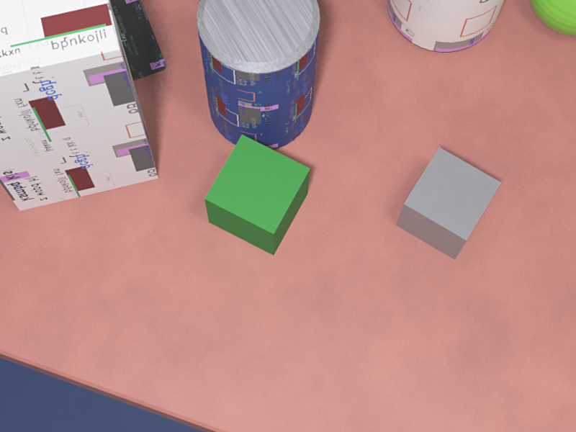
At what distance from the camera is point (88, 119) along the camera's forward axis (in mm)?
569

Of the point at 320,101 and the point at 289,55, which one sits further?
the point at 320,101

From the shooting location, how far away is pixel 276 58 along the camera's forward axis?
56.8cm

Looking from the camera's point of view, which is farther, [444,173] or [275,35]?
[444,173]

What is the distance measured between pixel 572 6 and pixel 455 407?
10.05 inches

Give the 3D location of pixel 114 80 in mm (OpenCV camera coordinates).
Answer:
(-86, -67, 535)

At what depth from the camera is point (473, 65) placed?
2.306ft

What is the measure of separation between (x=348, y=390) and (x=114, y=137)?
201 mm

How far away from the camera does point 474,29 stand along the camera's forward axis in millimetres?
677

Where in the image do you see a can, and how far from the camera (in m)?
(259,67), 0.569 m

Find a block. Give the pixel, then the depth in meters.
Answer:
[447, 203], 0.629 meters

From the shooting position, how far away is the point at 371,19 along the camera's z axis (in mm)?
712

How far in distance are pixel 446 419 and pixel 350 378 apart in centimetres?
6.1

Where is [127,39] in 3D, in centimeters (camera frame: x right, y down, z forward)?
(-10.5, -11.5, 70.5)

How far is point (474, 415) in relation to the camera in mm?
634

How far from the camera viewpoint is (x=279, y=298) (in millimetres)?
654

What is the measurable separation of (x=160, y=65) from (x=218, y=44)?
0.137 meters

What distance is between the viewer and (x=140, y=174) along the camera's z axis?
66.2 centimetres

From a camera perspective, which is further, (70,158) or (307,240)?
(307,240)
